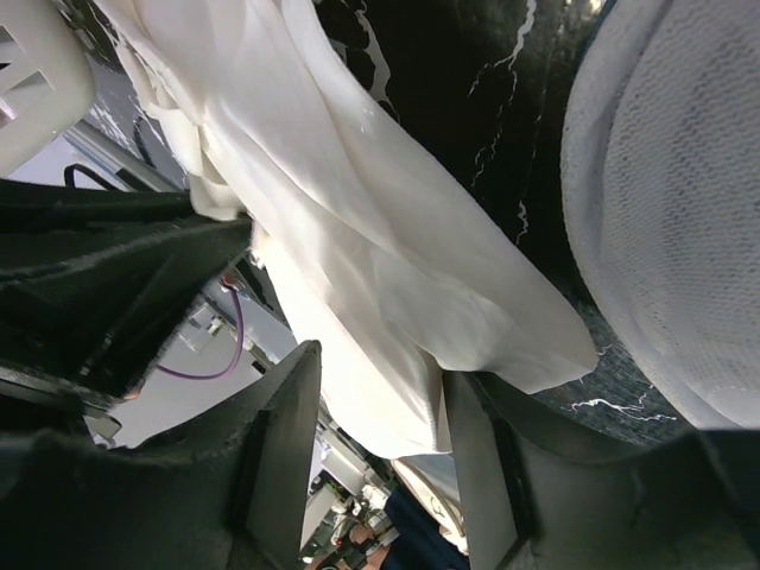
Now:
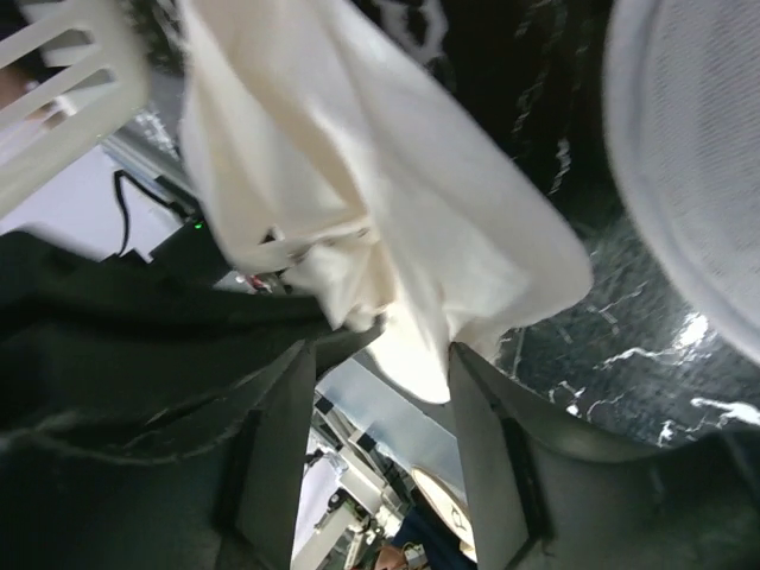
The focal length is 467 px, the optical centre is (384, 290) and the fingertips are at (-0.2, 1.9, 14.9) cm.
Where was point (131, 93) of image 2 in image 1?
[71, 97]
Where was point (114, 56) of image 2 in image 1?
[47, 59]
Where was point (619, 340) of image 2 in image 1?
[585, 389]
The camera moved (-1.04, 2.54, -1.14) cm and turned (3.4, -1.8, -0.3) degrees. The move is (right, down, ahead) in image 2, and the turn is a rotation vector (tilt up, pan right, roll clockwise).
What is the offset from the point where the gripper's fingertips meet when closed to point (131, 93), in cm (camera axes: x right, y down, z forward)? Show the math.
Same point in image 1: (71, 97)
Lens distortion: small
Corrected for the turn = (71, 97) rotated by (-3.4, 1.8, 0.3) degrees = (99, 131)
Disparity in y = 131 − 93 = 38 px
Pixels from centre = 131 − 290 = -159 px
Depth = (focal length × move down − pixels from centre × move ahead) / disparity = (467 × 2.54 − (-159) × (-1.14)) / 38 = (1186.18 − 181.26) / 38 = 1004.92 / 38 = 26.4 cm
Right of the camera ≈ -14.6 cm
Down from the camera ≈ -11.3 cm
Offset = (right, down, depth) − fingertips = (-14.6, -11.3, 26.4) − (-0.2, 1.9, 14.9) = (-14.4, -13.2, 11.5) cm
Would the fingertips close on that exact spot? no
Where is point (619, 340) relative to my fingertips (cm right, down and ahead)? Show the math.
Same point in image 1: (585, 389)
Lens distortion: small
Corrected for the turn = (585, 389) rotated by (-3.4, 1.8, 0.3) degrees = (605, 421)
Disparity in y = 421 − 340 = 81 px
Pixels from centre = 421 − 290 = 131 px
Depth = (focal length × move down − pixels from centre × move ahead) / disparity = (467 × 2.54 − 131 × (-1.14)) / 81 = (1186.18 − (-149.34)) / 81 = 1335.52 / 81 = 16.5 cm
Right of the camera = (x − centre x) × depth / focal length = (619 − 384) × 16.5 / 467 = 8.3 cm
Down from the camera = (y − centre y) × depth / focal length = (340 − 290) × 16.5 / 467 = 1.8 cm
Offset = (right, down, depth) − fingertips = (8.3, 1.8, 16.5) − (-0.2, 1.9, 14.9) = (8.5, -0.1, 1.6) cm
Would the fingertips close on that exact spot? no
